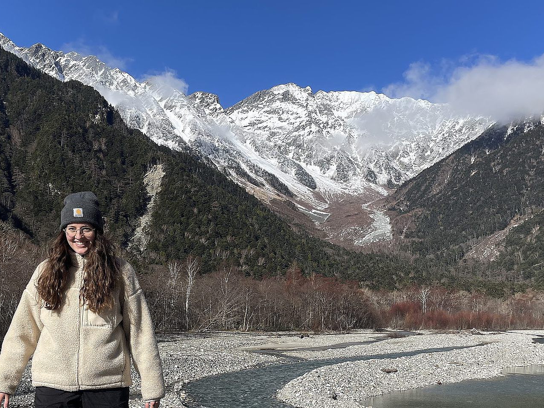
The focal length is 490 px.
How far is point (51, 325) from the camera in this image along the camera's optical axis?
14.7 feet

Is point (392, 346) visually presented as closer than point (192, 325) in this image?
Yes

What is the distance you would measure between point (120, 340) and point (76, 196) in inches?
55.8

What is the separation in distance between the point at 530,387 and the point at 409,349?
79.7 ft

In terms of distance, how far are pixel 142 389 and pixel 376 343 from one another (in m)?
61.4

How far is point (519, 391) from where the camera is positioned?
3030cm

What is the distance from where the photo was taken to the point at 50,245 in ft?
15.4

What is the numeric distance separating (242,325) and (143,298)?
7015 centimetres

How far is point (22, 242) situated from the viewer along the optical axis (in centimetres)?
6549

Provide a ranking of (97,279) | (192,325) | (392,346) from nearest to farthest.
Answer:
(97,279)
(392,346)
(192,325)

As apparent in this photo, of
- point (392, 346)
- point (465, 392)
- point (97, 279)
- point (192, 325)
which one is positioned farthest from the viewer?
point (192, 325)

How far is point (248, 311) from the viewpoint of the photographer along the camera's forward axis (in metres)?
75.3

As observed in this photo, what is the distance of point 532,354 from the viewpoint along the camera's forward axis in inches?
1920

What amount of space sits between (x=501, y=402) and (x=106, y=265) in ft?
94.2

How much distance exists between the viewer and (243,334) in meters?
66.5

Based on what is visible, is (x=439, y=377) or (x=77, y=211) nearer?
(x=77, y=211)

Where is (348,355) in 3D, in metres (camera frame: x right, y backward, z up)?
(7.64, -48.64, -15.13)

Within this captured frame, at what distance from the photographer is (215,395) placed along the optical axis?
89.9 feet

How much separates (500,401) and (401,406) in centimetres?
617

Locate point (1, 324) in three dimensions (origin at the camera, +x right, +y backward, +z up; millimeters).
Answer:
(-22573, -41431, -10075)

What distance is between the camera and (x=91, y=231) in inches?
181

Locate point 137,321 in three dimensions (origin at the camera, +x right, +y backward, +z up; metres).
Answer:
(-1.25, -4.59, -1.10)

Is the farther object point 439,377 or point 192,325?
point 192,325
